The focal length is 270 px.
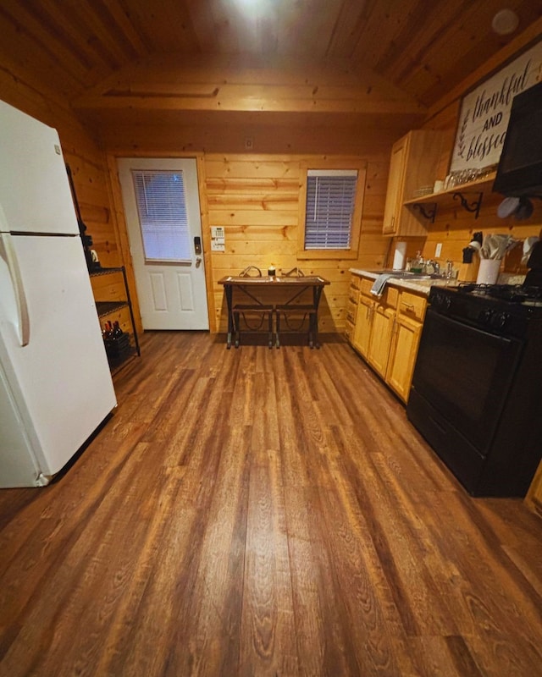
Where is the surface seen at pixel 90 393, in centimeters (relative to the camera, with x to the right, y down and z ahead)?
(-114, 35, 170)

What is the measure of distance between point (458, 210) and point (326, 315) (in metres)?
1.82

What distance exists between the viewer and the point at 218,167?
3.21 meters

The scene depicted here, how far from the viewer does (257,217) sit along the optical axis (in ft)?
11.1

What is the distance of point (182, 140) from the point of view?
123 inches

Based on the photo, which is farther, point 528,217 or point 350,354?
point 350,354

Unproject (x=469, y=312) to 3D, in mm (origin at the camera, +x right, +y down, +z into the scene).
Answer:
(1033, -134, 1405)

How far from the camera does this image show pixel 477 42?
1981 mm

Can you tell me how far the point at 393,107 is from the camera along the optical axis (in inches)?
107

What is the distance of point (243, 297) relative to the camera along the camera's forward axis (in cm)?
364

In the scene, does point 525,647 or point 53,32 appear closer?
point 525,647

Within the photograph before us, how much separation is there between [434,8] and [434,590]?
11.3 feet

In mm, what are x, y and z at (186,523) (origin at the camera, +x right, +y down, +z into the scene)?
(-390, 857, 1251)

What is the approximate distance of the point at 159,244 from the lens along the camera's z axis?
3465 mm

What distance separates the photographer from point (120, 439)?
1.78 meters

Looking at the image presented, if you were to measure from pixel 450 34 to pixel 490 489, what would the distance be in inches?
123

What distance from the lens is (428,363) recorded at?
1754 millimetres

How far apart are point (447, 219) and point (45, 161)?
3.08m

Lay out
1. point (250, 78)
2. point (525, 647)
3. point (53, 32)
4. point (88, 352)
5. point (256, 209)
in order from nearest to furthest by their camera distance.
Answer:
point (525, 647) → point (88, 352) → point (53, 32) → point (250, 78) → point (256, 209)

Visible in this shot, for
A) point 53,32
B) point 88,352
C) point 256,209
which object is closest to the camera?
point 88,352

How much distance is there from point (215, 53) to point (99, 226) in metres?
2.09

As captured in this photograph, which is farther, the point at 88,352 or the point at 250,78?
the point at 250,78

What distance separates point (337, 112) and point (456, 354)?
2.69 meters
